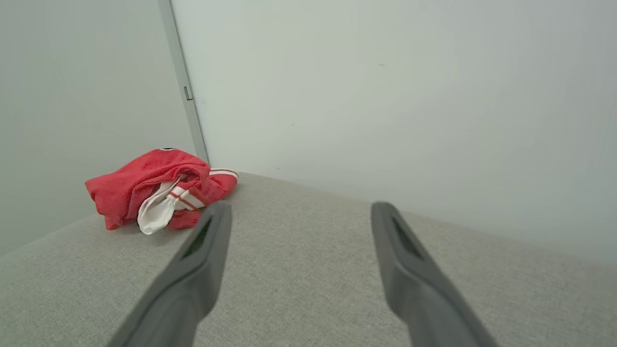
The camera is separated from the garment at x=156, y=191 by 41.4 centimeters.
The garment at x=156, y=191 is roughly 14.6 centimeters across.
